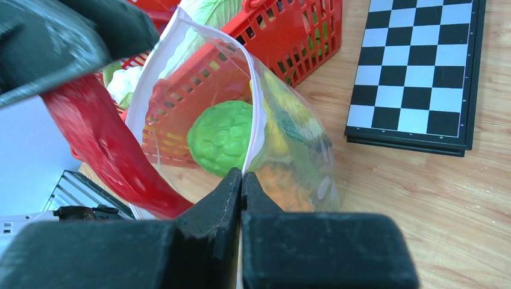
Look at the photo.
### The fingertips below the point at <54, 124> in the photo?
yes

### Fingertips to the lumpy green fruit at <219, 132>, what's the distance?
9.3 cm

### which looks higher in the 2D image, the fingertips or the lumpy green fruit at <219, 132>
the lumpy green fruit at <219, 132>

